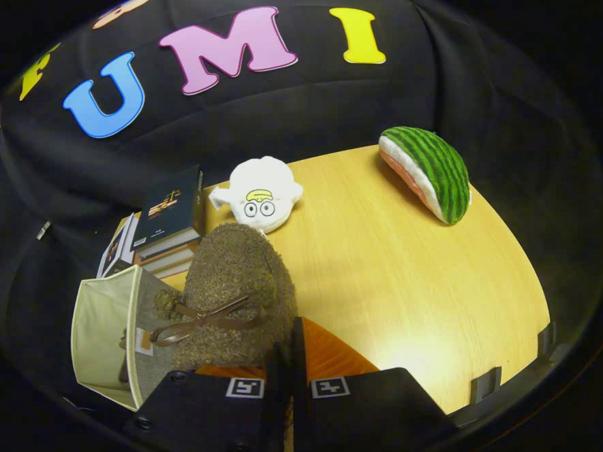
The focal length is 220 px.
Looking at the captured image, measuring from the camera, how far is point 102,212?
0.690 metres

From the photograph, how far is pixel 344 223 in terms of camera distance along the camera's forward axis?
450 millimetres

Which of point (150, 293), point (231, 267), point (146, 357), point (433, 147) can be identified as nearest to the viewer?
point (231, 267)

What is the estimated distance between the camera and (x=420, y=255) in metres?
0.359

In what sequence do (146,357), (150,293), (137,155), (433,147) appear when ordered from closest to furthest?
(146,357) → (150,293) → (433,147) → (137,155)

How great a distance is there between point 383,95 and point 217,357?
0.888 metres

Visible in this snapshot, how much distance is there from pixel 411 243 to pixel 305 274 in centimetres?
20.7

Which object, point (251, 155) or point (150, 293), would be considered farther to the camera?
point (251, 155)

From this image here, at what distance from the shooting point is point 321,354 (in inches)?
3.62

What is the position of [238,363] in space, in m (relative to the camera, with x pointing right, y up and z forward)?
(-0.029, -0.076, 0.086)

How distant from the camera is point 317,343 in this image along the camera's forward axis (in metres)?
0.105

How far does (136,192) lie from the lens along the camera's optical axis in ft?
2.270

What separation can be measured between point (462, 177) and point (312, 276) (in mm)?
354

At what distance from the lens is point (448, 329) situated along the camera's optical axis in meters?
0.255

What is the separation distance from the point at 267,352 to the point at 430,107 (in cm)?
104.0

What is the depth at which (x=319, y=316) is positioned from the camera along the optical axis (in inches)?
12.95

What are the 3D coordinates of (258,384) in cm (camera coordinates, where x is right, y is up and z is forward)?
(-1.5, -6.7, 6.1)

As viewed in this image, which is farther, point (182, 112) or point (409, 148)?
point (182, 112)

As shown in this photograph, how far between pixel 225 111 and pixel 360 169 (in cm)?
45.2

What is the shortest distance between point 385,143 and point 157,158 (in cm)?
70.9

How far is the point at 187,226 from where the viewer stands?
0.376 meters

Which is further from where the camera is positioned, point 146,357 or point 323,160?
point 323,160

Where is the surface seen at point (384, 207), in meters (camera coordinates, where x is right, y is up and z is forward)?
(0.179, 0.047, 0.458)
